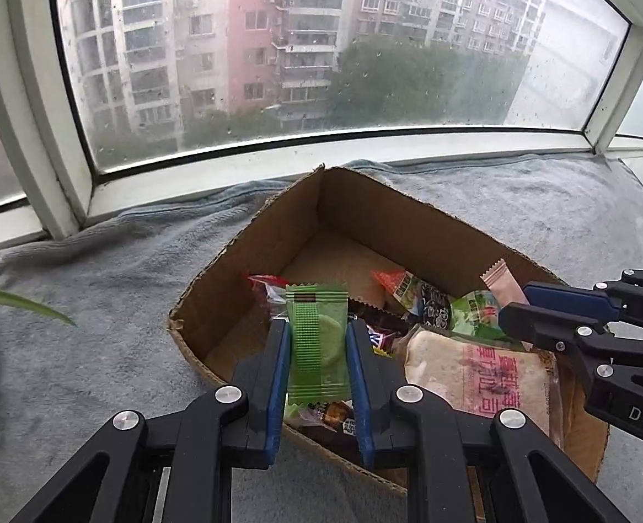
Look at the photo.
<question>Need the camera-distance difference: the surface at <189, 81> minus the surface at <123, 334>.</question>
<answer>3 centimeters.</answer>
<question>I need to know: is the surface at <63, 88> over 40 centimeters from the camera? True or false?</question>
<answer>False.</answer>
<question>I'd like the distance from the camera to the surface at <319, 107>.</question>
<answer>31 centimeters.</answer>
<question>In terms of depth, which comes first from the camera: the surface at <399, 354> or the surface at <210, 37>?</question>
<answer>The surface at <399, 354>.</answer>
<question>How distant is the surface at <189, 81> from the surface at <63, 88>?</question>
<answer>11 centimeters.</answer>
